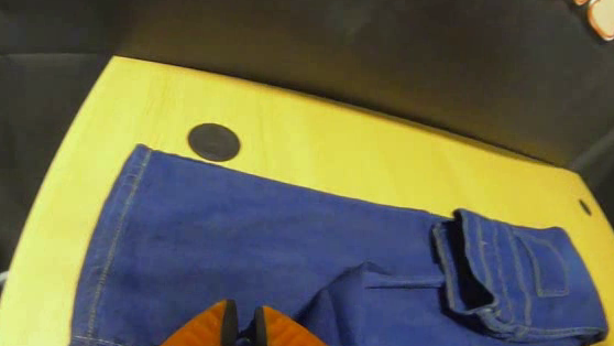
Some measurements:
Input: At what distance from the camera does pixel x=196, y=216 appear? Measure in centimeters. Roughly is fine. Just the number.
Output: 27
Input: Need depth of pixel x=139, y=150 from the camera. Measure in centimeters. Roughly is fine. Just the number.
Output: 30
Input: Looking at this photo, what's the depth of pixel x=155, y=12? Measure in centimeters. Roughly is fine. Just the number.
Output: 32
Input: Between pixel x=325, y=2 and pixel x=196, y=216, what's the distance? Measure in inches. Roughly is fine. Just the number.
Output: 11
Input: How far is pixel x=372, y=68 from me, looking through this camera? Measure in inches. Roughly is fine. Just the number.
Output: 17
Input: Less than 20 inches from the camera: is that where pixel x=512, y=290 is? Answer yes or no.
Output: Yes
